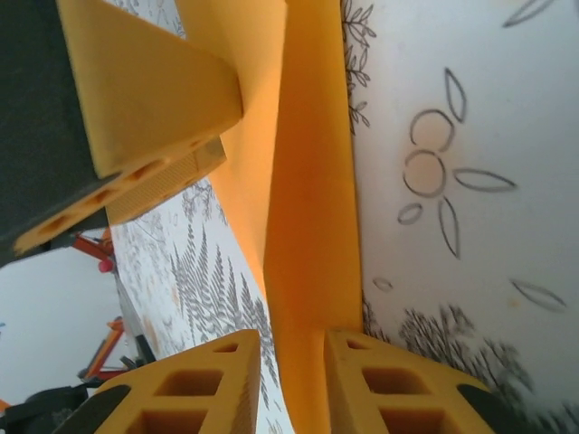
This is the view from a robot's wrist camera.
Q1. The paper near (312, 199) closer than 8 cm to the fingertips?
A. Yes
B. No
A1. A

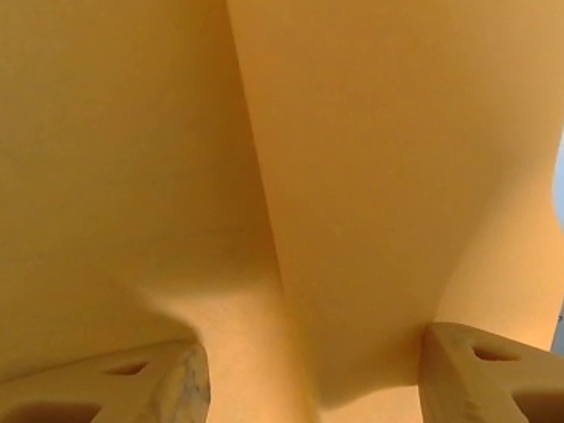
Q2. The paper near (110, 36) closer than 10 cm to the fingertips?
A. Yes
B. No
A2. A

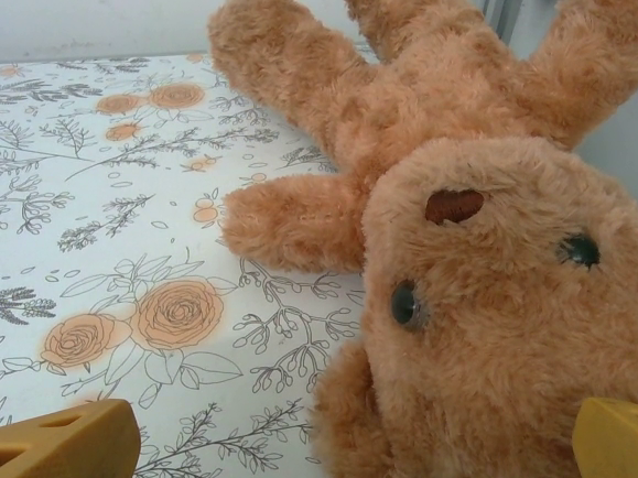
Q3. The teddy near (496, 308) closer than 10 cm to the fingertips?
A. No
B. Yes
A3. B

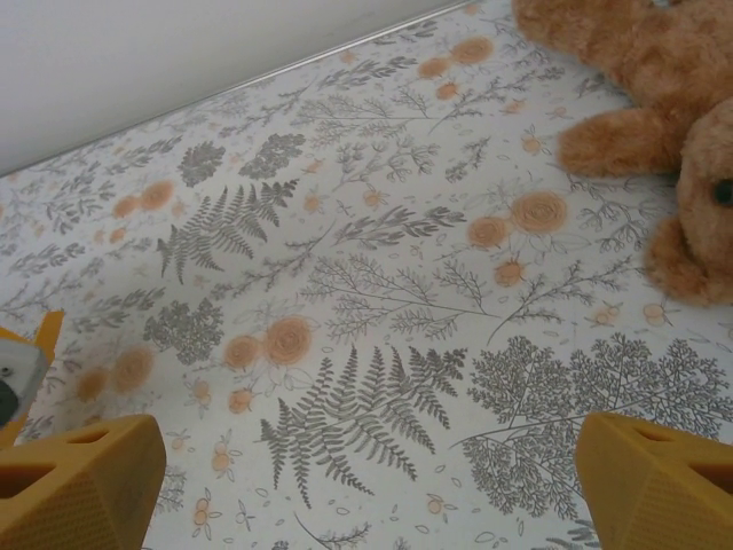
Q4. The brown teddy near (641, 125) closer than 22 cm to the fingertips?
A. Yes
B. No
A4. B

